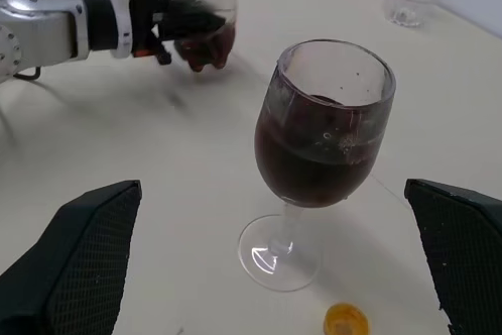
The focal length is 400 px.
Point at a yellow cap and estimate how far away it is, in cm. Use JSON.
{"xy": [345, 321], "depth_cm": 27.2}
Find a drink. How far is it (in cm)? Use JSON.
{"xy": [311, 170], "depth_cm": 19.7}
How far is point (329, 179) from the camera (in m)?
0.201
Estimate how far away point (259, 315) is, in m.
0.284
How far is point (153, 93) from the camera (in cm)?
43.6
